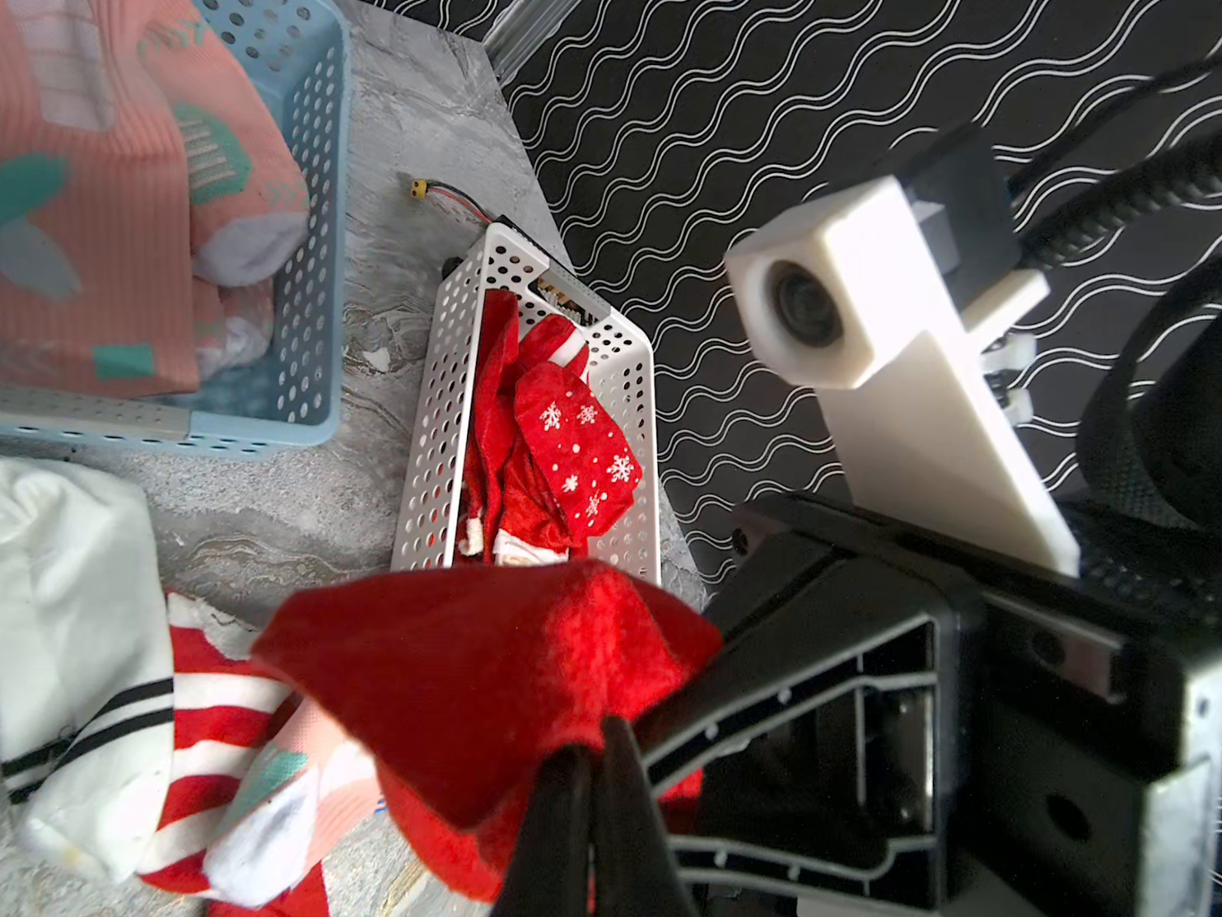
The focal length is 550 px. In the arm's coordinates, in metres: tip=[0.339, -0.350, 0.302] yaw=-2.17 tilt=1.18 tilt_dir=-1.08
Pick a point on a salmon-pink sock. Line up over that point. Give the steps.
Salmon-pink sock: pixel (77, 192)
Going straight down, the gripper lands at: (182, 752)
Gap right in the image ≈ -0.108 m
Gap up in the image ≈ 0.212 m
Image right, in the arm's axes = (cos(yaw), sin(yaw)) = (cos(-2.17), sin(-2.17)) = (-0.564, -0.826)
Image up, in the arm's axes = (-sin(yaw), cos(yaw)) = (0.826, -0.564)
Move = gap right × image right + gap up × image up = -0.108 × (-0.564, -0.826) + 0.212 × (0.826, -0.564) = (0.236, -0.030) m
Goal = tip + move = (0.339, -0.350) + (0.236, -0.030) = (0.575, -0.380) m
Distance to move = √(0.236² + (-0.030)²) = 0.238 m
Lined up before moving (within 0.02 m)? 0.238 ≥ 0.02, so no
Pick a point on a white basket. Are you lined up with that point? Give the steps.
White basket: pixel (506, 261)
Going straight down, the gripper lands at: (182, 752)
Gap right in the image ≈ 0.122 m
Gap up in the image ≈ 0.333 m
Image right, in the arm's axes = (cos(yaw), sin(yaw)) = (cos(-2.17), sin(-2.17)) = (-0.564, -0.826)
Image up, in the arm's axes = (-sin(yaw), cos(yaw)) = (0.826, -0.564)
Move = gap right × image right + gap up × image up = 0.122 × (-0.564, -0.826) + 0.333 × (0.826, -0.564) = (0.206, -0.289) m
Goal = tip + move = (0.339, -0.350) + (0.206, -0.289) = (0.545, -0.639) m
Distance to move = √(0.206² + (-0.289)²) = 0.355 m
Lined up (within 0.02 m)? 0.355 ≥ 0.02, so no
